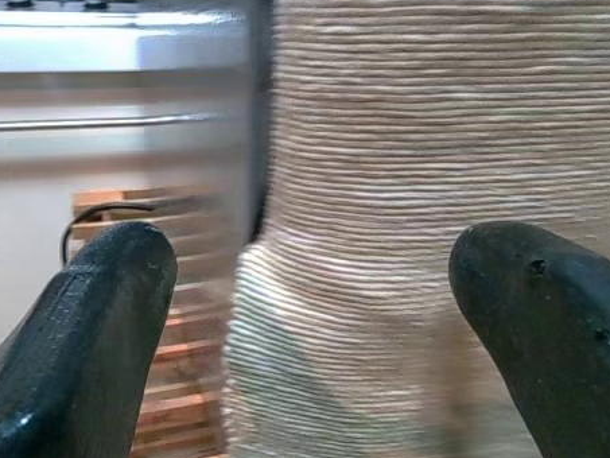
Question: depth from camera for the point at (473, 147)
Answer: The distance from the camera to the point at (473, 147) comes out to 10.4 cm.

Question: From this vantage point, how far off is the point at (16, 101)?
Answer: Along the camera's viewing axis, the point at (16, 101) is 48.8 cm out.

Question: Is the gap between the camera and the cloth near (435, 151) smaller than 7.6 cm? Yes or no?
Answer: No.

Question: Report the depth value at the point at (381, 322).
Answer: The camera is separated from the point at (381, 322) by 11.8 cm.

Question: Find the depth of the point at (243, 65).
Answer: The point at (243, 65) is at a depth of 12.8 cm.

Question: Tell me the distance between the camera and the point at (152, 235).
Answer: Measured from the camera, the point at (152, 235) is 9.7 cm away.

